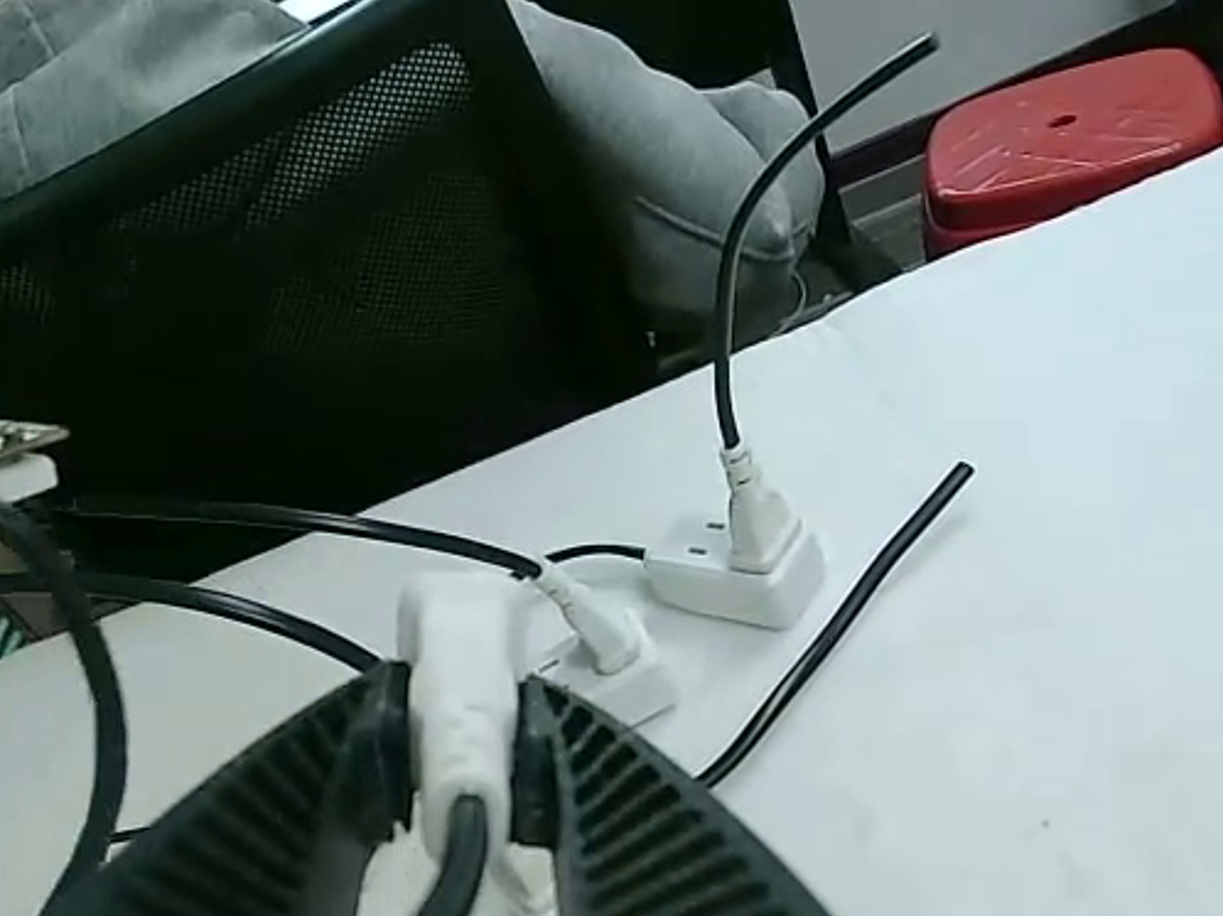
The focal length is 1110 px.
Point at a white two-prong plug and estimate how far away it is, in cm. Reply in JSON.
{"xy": [747, 566], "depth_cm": 32.8}
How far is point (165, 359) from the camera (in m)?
0.610
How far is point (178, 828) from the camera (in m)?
0.100
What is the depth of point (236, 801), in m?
0.105
